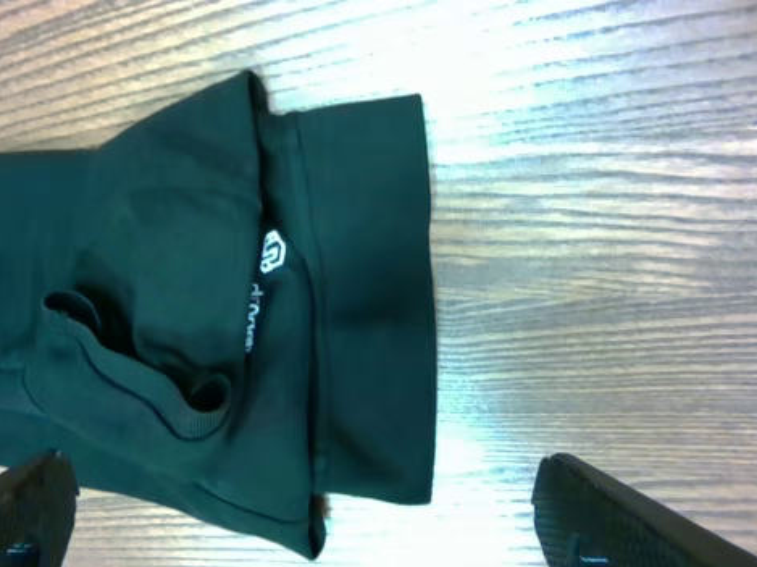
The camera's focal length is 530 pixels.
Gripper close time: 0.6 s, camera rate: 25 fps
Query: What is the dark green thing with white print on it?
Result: It is a folded piece of clothing, possibly a shirt.
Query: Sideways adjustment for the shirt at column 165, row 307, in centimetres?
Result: 6.3 cm to the left.
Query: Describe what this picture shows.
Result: A dark green piece of clothing with a small white logo lies loosely folded on a wood-grain surface, with dark gripper fingers at the lower corners.
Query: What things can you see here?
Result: A dark green garment, a wood-grain surface and two dark gripper fingers.
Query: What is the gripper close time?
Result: 0.6 s
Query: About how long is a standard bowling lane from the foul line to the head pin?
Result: About 18 metres (60 feet)
